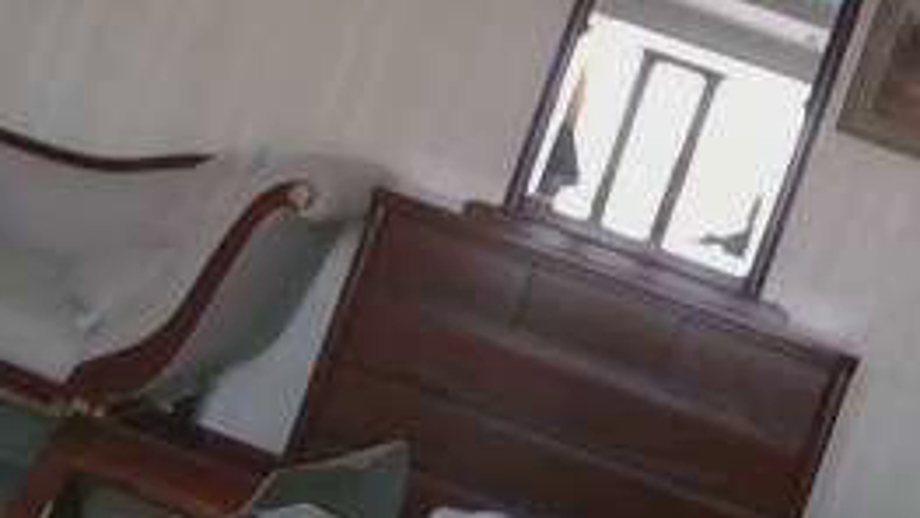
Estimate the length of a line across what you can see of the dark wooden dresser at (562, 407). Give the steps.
Real size ≈ 112.7 cm
Edges: (328, 322), (805, 496)
Size in pixels = √((805 − 328)² + (496 − 322)²) = 508 px
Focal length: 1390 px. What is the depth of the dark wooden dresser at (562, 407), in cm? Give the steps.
Depth = focal length × real size ÷ size in pixels = 1390 × 112.7 ÷ 508 = 308.4 cm
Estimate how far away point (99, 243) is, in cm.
330.4
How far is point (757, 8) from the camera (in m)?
3.510
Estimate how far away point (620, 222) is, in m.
3.496
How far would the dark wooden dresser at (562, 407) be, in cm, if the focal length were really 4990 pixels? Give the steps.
Depth = focal length × real size ÷ size in pixels = 4990 × 112.7 ÷ 508 = 1107.0 cm
